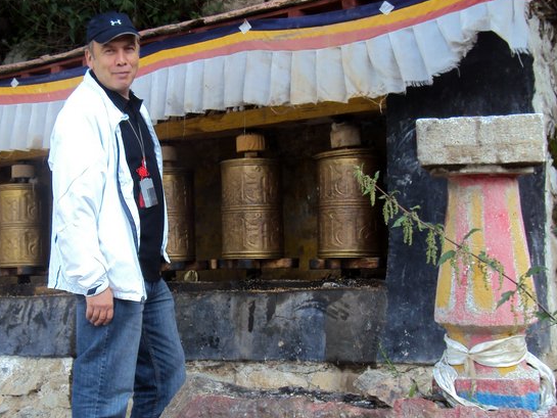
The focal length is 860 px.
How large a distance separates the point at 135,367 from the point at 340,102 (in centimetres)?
145

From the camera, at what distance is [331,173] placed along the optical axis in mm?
3768

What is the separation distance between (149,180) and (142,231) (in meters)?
0.18

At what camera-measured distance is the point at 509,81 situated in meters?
3.34

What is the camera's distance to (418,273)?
11.2ft

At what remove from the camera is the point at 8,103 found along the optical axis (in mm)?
4172

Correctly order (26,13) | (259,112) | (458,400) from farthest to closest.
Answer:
(26,13), (259,112), (458,400)

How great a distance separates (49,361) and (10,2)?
263 centimetres

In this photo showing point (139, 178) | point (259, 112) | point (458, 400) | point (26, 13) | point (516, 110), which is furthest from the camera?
point (26, 13)

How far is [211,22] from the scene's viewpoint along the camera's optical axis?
11.9 ft

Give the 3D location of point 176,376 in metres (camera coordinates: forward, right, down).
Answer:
(2.86, -0.35, 0.57)

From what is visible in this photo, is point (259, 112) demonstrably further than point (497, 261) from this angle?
Yes

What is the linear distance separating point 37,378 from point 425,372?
2057mm

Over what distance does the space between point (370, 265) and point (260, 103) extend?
33.8 inches

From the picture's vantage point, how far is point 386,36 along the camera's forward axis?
3.29 meters

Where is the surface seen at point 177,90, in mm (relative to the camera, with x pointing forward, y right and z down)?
(3652, -431, -502)

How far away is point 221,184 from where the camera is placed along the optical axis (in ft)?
15.2

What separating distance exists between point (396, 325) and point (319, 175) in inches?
31.6

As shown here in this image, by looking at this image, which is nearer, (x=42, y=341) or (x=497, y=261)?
(x=497, y=261)

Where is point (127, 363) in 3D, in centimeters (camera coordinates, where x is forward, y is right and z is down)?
(261, -47, 48)

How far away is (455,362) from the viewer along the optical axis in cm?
235

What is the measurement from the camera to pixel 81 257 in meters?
2.52

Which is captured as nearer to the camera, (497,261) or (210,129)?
(497,261)
